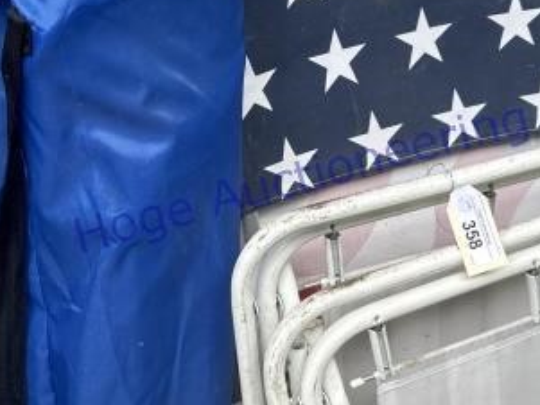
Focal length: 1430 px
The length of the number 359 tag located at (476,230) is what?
7.2 cm
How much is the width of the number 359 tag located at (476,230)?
3.3 cm
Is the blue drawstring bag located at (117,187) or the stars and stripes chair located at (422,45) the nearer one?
The blue drawstring bag
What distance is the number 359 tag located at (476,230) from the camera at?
119.0 cm
